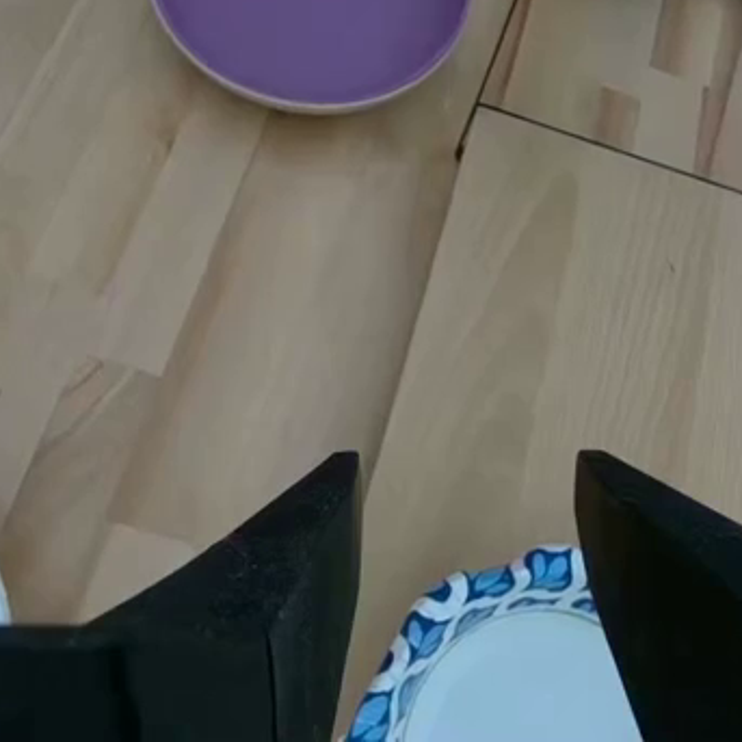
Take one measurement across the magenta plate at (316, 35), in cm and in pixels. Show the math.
True size ≈ 16.8 cm
Edges: (174, 37), (455, 37)
Size in pixels = 455 − 174 = 281 px
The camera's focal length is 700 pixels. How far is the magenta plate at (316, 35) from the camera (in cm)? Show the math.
Depth = focal length × true size ÷ size in pixels = 700 × 16.8 ÷ 281 = 41.9 cm
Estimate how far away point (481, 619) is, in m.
0.300
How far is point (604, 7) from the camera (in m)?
0.497
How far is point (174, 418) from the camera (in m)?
0.374
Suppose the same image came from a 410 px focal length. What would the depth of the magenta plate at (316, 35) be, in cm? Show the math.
Depth = focal length × true size ÷ size in pixels = 410 × 16.8 ÷ 281 = 24.5 cm
